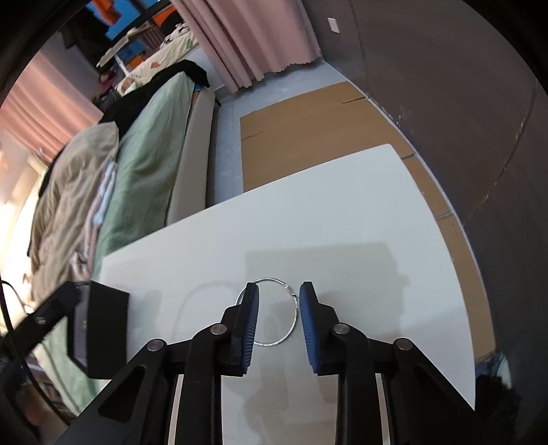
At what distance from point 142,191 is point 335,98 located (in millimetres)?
976

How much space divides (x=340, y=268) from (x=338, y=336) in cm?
6.9

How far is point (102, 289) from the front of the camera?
0.572 feet

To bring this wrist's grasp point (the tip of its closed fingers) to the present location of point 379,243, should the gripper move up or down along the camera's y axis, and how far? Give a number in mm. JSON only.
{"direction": "up", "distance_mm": 31}

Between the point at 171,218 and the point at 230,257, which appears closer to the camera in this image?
the point at 230,257

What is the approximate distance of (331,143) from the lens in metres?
0.768

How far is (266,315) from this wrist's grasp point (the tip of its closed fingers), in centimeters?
2.7

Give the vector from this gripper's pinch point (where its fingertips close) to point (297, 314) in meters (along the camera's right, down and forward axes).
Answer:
(0.013, 0.017, 0.007)

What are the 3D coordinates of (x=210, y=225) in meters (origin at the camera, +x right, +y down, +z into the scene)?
(-0.065, -0.010, 0.201)

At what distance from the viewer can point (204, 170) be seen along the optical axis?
79.5 centimetres

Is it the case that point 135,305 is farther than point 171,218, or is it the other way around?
point 171,218

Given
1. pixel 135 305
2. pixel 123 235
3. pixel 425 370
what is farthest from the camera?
pixel 123 235

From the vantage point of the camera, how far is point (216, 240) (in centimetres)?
18.9

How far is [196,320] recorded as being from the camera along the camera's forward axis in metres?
0.165

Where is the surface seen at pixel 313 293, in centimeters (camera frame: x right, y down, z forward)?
(1.9, 3.0, 10.6)

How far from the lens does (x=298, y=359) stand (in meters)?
0.123

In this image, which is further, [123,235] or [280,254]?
[123,235]

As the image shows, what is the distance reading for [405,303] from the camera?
11.1 cm

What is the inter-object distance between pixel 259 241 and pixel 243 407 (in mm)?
137

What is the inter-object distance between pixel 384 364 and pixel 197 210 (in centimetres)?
69.3

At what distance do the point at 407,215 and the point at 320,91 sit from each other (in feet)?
3.749

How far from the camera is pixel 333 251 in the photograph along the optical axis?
14.4 centimetres

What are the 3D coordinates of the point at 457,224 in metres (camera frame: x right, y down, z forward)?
(0.550, -0.033, 0.470)

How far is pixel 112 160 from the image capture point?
17.86 inches

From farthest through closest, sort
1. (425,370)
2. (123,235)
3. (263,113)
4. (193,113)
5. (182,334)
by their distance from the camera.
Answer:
(263,113)
(193,113)
(123,235)
(182,334)
(425,370)

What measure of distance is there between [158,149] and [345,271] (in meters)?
0.638

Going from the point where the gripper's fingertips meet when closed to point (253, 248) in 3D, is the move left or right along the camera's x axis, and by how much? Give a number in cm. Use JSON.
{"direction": "left", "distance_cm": 2.0}
